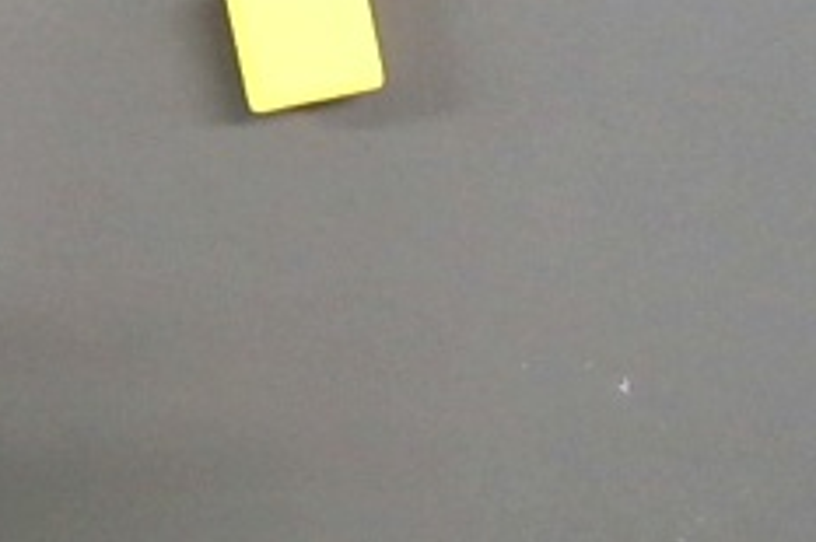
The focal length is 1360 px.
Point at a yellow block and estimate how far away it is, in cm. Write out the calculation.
Position in the image: (302, 26)
Endpoints: (234, 46), (372, 19)
Span in pixels = √((372 − 234)² + (46 − 19)²) = 141 px
Physical span ≈ 5.1 cm
Distance from the camera = focal length × physical span ÷ span in pixels = 1360 × 5.1 ÷ 141 = 49.2 cm
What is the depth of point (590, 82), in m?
0.539
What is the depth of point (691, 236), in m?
0.546
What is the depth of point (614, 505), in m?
0.566
